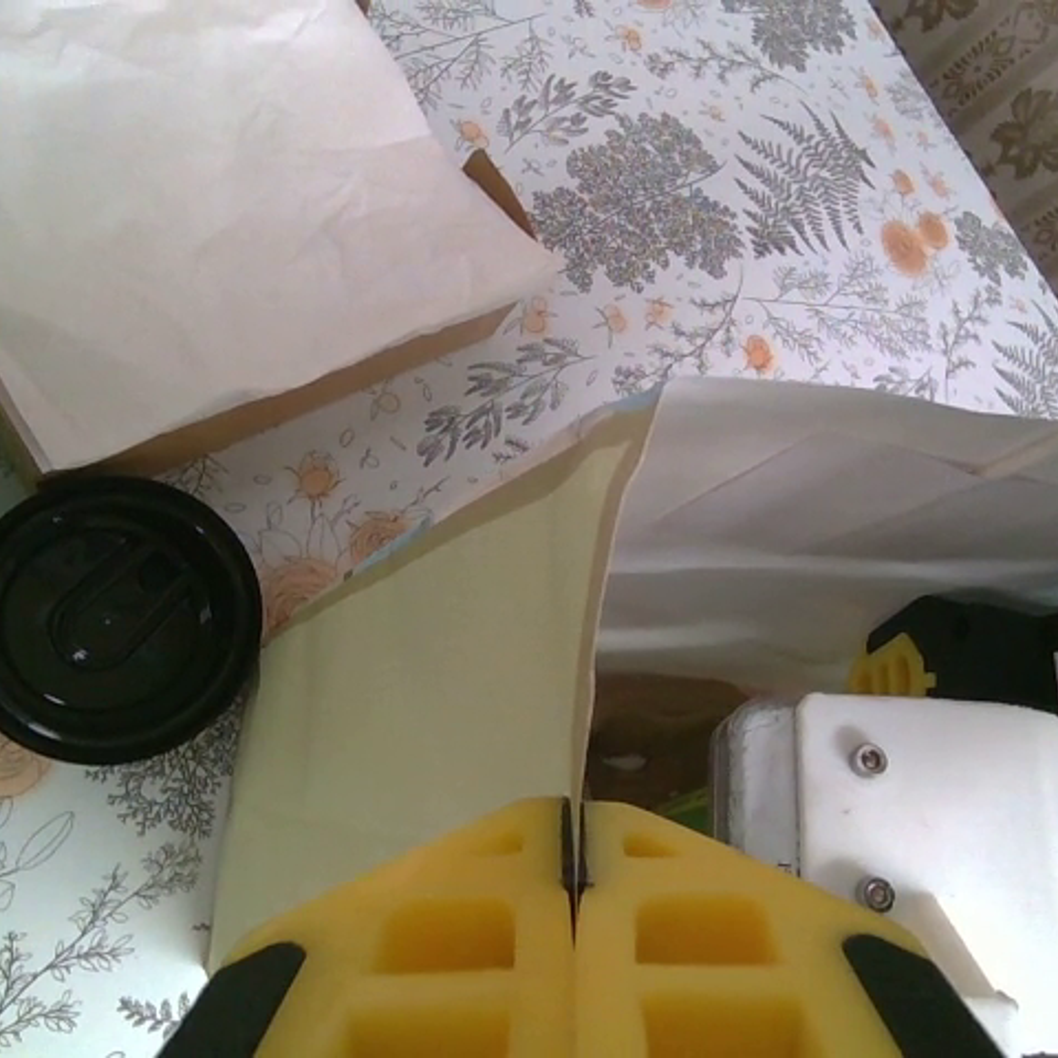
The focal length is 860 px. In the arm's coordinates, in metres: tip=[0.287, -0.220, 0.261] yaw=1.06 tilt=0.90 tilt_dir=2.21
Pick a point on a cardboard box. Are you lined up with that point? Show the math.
Cardboard box: pixel (177, 199)
Spot straight below the gripper: (253, 845)
Gap right in the picture ≈ -0.056 m
Gap up in the picture ≈ 0.219 m
Picture right, in the arm's axes = (cos(yaw), sin(yaw)) = (cos(1.06), sin(1.06)) = (0.489, 0.872)
Picture up, in the arm's axes = (-sin(yaw), cos(yaw)) = (-0.872, 0.489)
Move = gap right × picture right + gap up × picture up = -0.056 × (0.489, 0.872) + 0.219 × (-0.872, 0.489) = (-0.218, 0.058) m
Target = tip + move = (0.287, -0.220) + (-0.218, 0.058) = (0.069, -0.162) m
Length of the move = √((-0.218)² + 0.058²) = 0.226 m
Lined up (within 0.02 m)? 0.226 ≥ 0.02, so no
